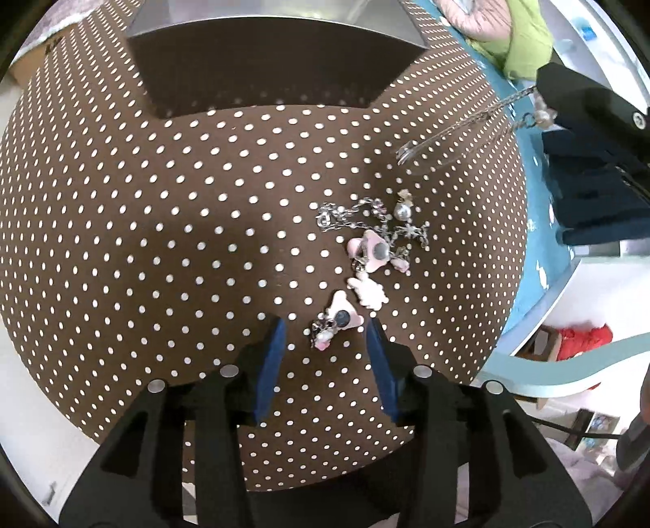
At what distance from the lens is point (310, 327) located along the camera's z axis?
0.133 metres

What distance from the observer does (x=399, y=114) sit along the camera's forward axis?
0.520 ft

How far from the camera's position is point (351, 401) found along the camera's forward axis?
0.141 m

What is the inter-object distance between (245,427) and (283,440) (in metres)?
0.026

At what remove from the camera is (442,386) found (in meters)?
0.068

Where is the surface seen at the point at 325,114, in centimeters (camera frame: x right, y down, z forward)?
(0.0, -9.3, 13.7)

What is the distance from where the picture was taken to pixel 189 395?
67 millimetres

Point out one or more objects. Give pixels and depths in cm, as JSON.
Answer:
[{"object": "brown dotted tablecloth", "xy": [163, 244], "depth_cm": 10.8}, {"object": "pearl", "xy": [403, 212], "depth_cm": 15.3}]

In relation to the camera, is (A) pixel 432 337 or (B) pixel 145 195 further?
(A) pixel 432 337

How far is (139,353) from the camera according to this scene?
10.0cm

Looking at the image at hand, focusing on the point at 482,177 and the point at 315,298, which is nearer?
the point at 315,298

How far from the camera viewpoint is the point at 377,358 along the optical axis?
0.324 ft

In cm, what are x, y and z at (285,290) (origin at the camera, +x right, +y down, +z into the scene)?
(-2.0, 1.5, 12.9)

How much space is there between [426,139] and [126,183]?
206 millimetres

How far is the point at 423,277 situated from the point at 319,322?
0.078 metres

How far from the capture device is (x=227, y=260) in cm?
11.9

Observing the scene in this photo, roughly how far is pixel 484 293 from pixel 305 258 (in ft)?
0.533

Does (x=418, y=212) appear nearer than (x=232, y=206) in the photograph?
No
